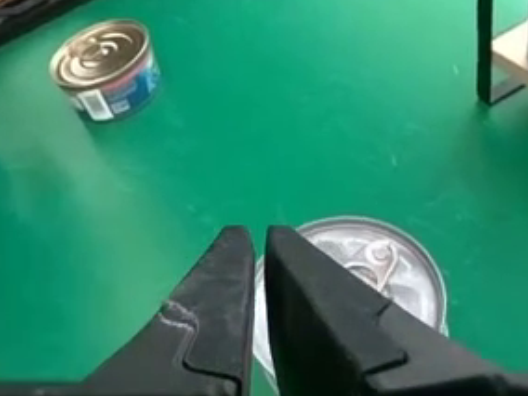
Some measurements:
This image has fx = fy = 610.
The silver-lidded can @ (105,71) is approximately 7.6 centimetres in width.
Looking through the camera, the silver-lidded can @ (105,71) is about 47.8 centimetres away.
